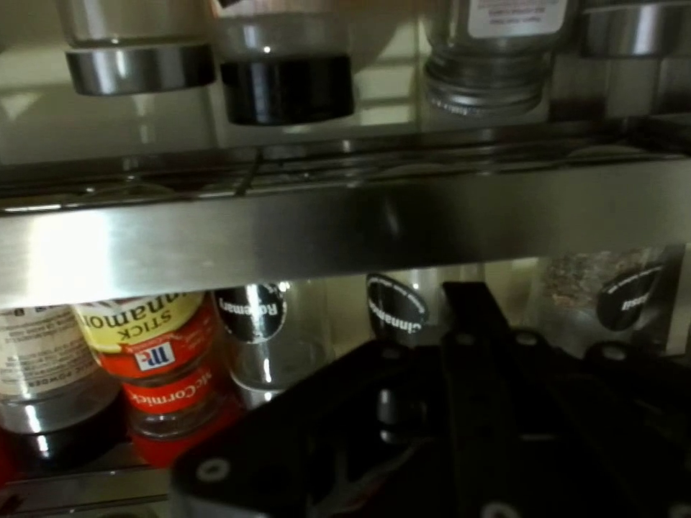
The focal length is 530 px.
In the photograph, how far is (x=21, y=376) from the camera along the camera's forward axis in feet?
0.609

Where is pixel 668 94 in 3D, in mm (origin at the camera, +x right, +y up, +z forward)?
(132, 67, 212)

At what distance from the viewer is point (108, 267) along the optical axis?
0.137 metres

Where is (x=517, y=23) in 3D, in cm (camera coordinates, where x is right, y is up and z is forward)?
(5.1, 7.0, 15.6)

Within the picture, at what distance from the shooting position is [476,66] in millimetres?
167

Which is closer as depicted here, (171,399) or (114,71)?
(114,71)

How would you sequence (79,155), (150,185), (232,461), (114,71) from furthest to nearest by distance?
(79,155) → (150,185) → (114,71) → (232,461)

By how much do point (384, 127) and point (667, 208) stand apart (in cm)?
10.9

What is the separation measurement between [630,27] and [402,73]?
0.087 metres

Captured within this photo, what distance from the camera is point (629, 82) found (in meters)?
0.209

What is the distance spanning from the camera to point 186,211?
13.3 cm

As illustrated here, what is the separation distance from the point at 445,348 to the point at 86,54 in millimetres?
131

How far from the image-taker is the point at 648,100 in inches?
8.39

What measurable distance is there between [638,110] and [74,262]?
8.44 inches

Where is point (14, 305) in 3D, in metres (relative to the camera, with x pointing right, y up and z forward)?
(-0.085, -0.012, 0.139)

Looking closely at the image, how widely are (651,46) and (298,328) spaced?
139mm

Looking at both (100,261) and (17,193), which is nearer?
(100,261)

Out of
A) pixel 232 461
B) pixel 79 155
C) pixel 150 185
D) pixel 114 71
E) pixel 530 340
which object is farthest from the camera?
pixel 79 155

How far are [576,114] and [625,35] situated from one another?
78 millimetres

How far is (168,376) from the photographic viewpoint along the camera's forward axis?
0.618 ft

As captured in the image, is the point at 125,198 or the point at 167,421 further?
the point at 167,421

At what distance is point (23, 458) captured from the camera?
7.91 inches

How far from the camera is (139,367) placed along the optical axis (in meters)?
0.179
